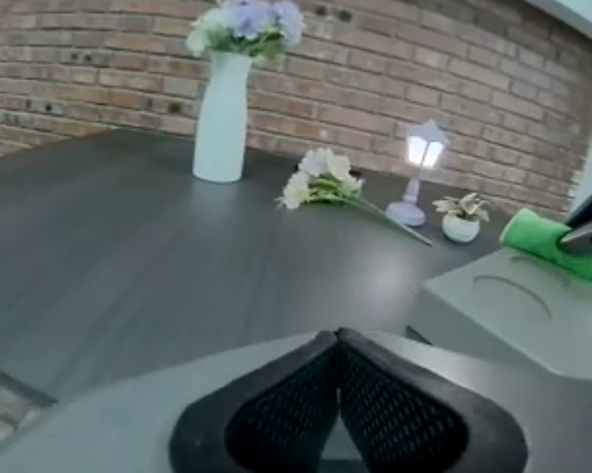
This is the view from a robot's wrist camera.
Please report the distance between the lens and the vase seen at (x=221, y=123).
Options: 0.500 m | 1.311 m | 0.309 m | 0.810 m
0.500 m
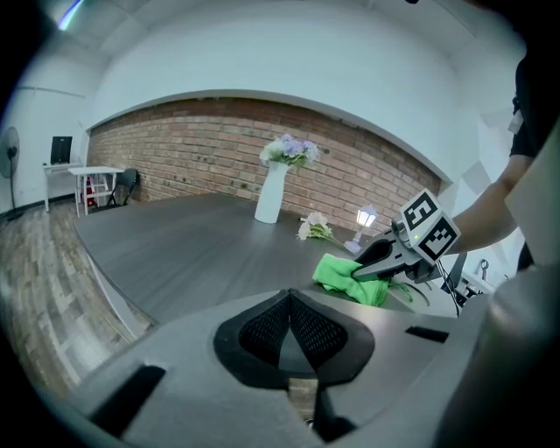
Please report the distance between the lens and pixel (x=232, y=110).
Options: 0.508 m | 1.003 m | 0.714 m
0.714 m
